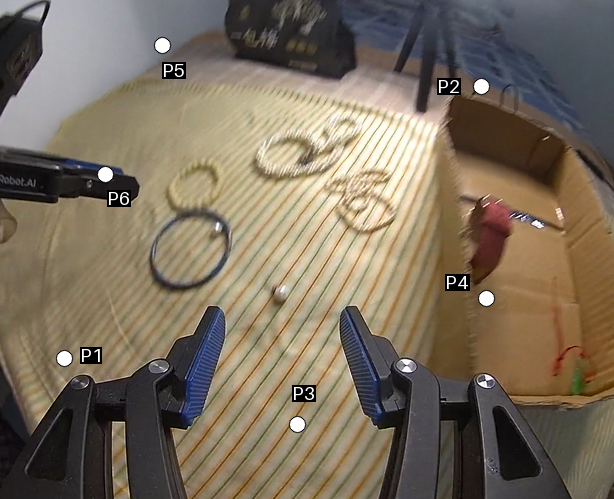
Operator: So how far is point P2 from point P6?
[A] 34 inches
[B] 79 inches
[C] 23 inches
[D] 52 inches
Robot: C
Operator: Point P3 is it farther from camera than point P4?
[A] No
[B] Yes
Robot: A
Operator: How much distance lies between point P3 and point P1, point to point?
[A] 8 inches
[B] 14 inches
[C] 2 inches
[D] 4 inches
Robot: A
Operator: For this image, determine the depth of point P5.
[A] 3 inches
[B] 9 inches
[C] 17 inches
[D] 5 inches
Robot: C
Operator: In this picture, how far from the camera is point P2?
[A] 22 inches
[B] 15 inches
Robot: B
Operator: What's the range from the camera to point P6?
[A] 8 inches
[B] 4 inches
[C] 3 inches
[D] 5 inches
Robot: D
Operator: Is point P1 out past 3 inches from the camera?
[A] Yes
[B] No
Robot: A
